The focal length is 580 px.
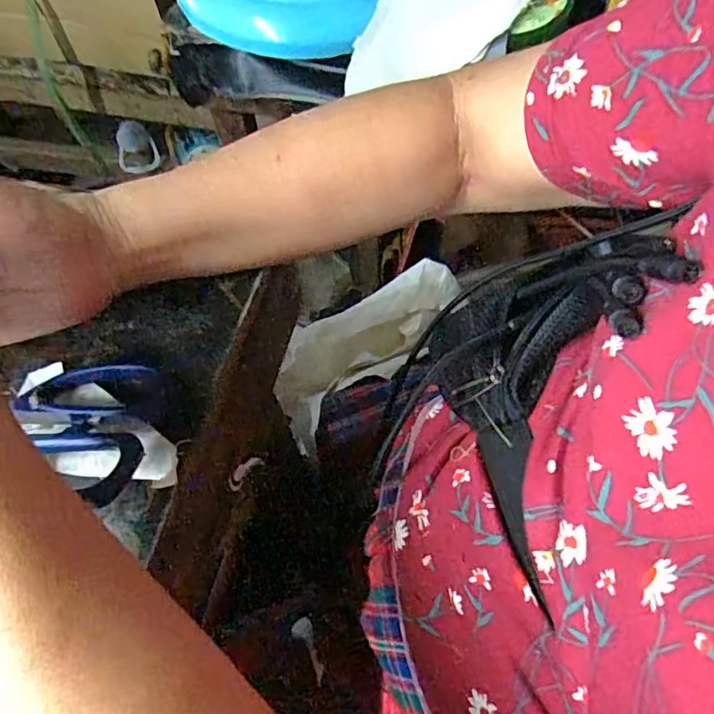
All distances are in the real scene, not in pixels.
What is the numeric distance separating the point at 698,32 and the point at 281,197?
19.6 centimetres

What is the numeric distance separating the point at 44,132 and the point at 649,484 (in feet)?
5.912

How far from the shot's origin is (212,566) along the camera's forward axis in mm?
461

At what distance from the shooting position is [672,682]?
0.566 feet

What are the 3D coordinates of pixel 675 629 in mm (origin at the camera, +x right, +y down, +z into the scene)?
(96, 82, 177)

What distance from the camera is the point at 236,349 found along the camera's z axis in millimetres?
324

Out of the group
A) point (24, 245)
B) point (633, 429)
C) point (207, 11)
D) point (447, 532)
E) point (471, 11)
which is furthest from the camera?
point (207, 11)

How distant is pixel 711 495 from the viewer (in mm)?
203

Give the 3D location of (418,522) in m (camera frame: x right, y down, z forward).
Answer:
(0.034, 0.091, 0.323)

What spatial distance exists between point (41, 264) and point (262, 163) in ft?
0.397

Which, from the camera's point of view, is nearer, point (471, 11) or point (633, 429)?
point (633, 429)

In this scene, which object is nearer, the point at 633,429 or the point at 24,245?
the point at 633,429

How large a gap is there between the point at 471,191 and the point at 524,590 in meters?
0.218

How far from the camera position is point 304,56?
1.880 ft

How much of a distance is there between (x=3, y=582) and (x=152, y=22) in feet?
2.593

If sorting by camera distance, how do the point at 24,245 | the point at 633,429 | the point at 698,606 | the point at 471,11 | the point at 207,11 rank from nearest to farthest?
1. the point at 698,606
2. the point at 633,429
3. the point at 24,245
4. the point at 471,11
5. the point at 207,11

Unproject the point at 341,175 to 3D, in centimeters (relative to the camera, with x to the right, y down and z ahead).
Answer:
(-0.9, -9.8, 31.4)

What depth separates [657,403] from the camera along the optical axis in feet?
0.741

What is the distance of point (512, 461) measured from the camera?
0.306 m

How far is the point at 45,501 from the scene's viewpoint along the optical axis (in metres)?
0.205

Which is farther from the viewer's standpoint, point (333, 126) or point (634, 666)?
point (333, 126)

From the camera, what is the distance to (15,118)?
155.0 centimetres
